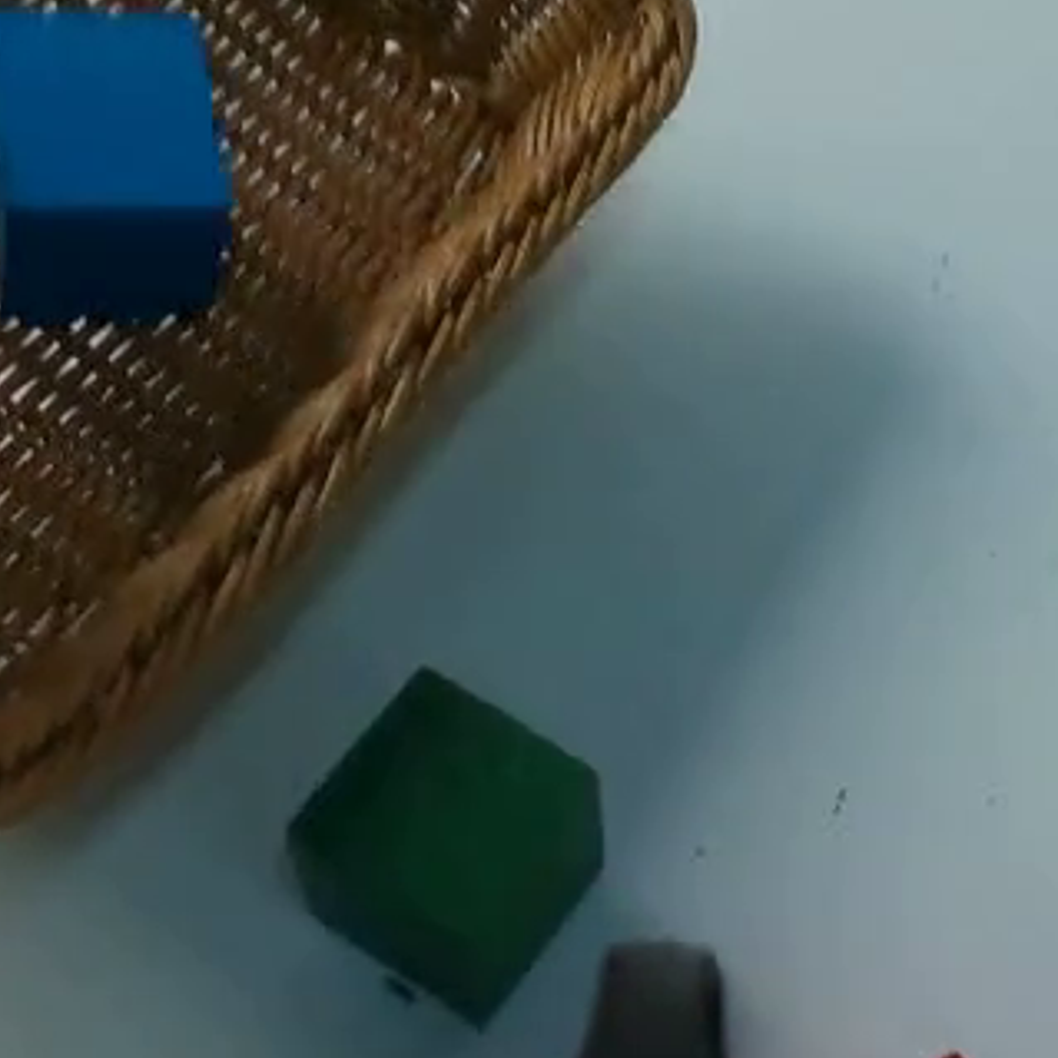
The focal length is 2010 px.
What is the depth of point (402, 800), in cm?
43.1
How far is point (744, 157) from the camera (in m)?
0.599
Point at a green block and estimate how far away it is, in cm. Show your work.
Pixel: (446, 847)
Edges: (343, 763), (561, 919)
Apparent size = √((561 − 343)² + (919 − 763)²) = 268 px
True size ≈ 6.2 cm
Depth = focal length × true size ÷ apparent size = 2010 × 6.2 ÷ 268 = 46.5 cm
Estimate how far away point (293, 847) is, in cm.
43.3
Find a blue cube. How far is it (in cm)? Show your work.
Pixel: (101, 157)
Edges: (98, 10), (109, 319)
Apparent size = √((109 − 98)² + (319 − 10)²) = 309 px
True size ≈ 7.3 cm
Depth = focal length × true size ÷ apparent size = 2010 × 7.3 ÷ 309 = 47.5 cm
